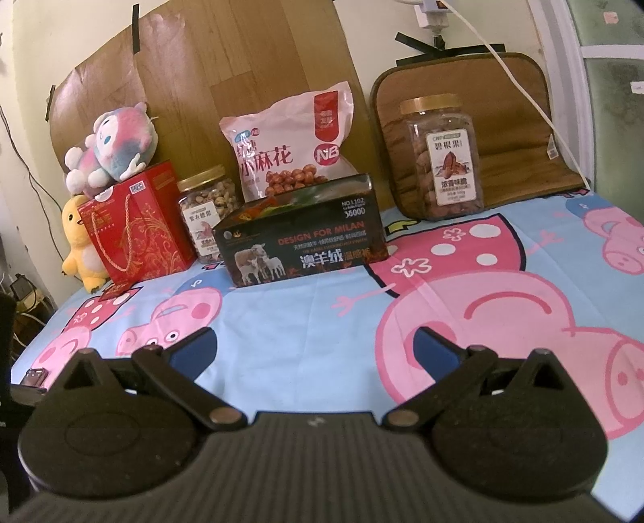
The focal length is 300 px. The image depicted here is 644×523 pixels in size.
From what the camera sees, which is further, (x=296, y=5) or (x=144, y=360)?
(x=296, y=5)

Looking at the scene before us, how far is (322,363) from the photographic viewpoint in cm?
22.2

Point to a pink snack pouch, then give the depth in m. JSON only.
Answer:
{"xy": [288, 148], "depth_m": 0.451}

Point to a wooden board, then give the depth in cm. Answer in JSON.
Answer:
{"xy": [226, 81], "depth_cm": 45.6}

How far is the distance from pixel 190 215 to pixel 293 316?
27.9cm

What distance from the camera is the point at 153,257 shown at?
0.494 metres

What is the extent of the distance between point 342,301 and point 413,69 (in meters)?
0.407

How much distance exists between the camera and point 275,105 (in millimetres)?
466

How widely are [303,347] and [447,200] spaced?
266 mm

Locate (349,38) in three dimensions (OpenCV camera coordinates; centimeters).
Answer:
(5.9, -38.0, 41.2)

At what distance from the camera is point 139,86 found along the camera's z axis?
46.4 centimetres

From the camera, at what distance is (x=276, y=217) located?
0.328m

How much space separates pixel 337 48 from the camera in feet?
1.376

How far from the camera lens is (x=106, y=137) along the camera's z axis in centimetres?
41.5

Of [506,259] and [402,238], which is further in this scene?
[402,238]

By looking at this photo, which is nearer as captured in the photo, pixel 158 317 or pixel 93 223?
pixel 158 317

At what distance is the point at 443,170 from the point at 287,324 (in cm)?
26.9

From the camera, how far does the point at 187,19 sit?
393 mm

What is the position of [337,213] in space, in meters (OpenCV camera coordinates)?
(0.025, -0.049, 0.316)
